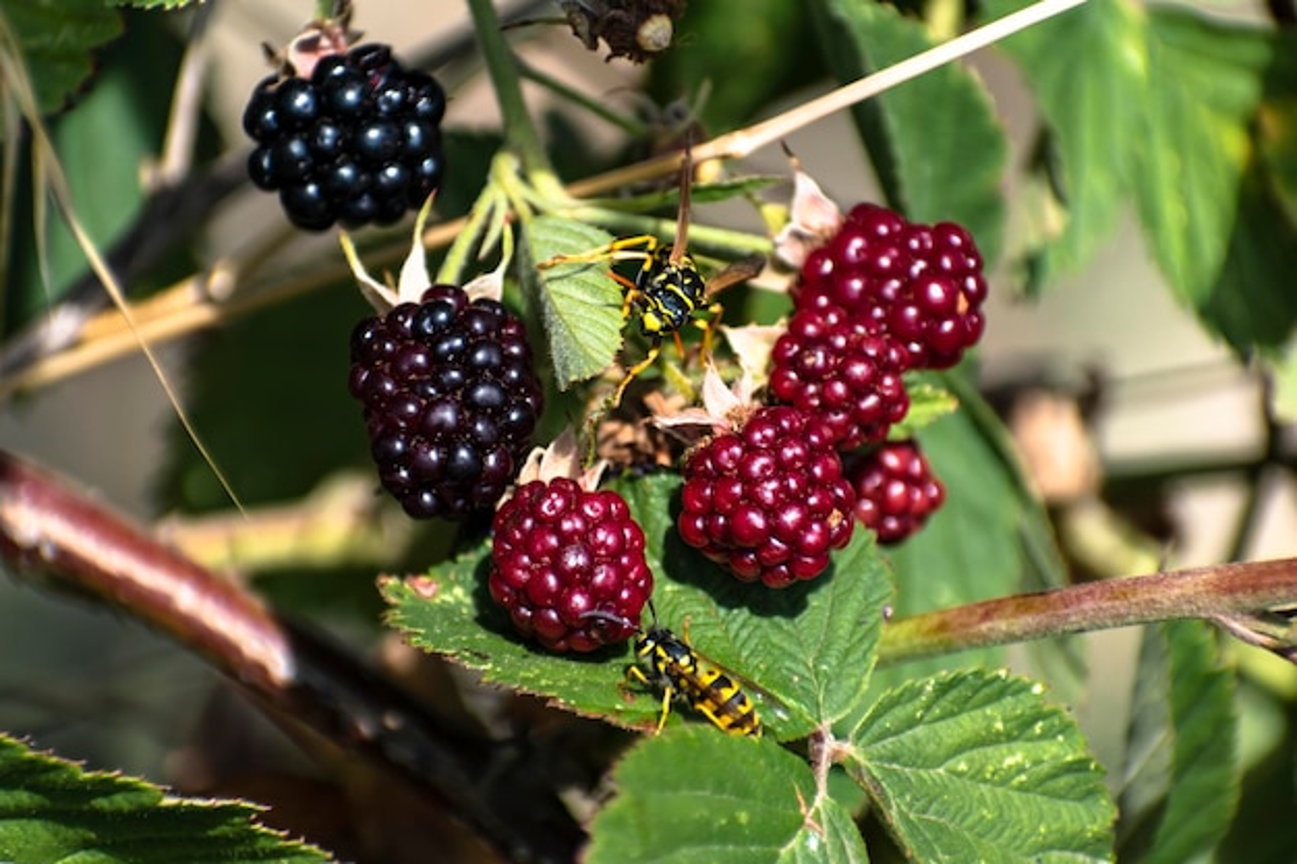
I'm curious how wide the ripe black blackberry at (446,400) is. A rough figure will do. Reply in plain English. Answer: The breadth of the ripe black blackberry at (446,400) is about 2 cm.
Does the yellow and black wasp at (666,284) stretch wider than 3 cm? Answer: no
Which one is closer to the lens, the green leaf at (688,591) or the shaded leaf at (978,539), in this image? Reply in plain English. Answer: Between the green leaf at (688,591) and the shaded leaf at (978,539), the one more in the foreground is the green leaf.
Camera distance of the yellow and black wasp at (666,284)? A rough figure will do. Reply in plain English. Answer: The distance between the lens and the yellow and black wasp at (666,284) is 23 cm.
